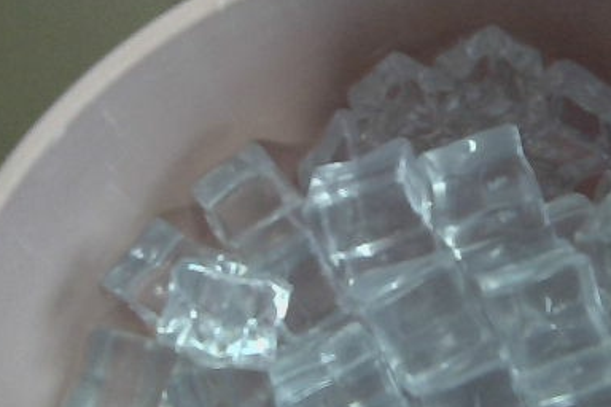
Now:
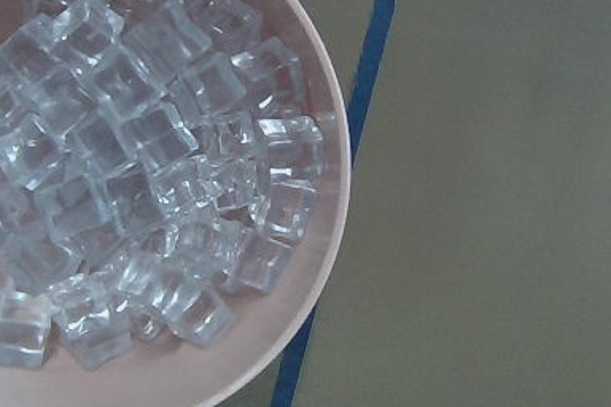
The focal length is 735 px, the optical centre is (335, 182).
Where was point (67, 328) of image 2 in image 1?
out of view
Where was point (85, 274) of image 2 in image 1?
out of view
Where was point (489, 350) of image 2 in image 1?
out of view
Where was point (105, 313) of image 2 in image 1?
out of view
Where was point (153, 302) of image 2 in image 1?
out of view
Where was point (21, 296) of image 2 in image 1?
out of view
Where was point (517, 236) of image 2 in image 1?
out of view
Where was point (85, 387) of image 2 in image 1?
out of view
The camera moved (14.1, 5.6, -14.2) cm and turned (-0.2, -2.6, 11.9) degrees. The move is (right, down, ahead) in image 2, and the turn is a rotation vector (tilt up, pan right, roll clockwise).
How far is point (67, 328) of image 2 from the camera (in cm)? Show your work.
Same point in image 1: out of view, so can't triangulate
Depth by eye ≈ 30.2 cm
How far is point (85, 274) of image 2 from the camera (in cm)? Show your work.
Same point in image 1: out of view, so can't triangulate
Depth by eye ≈ 30.5 cm
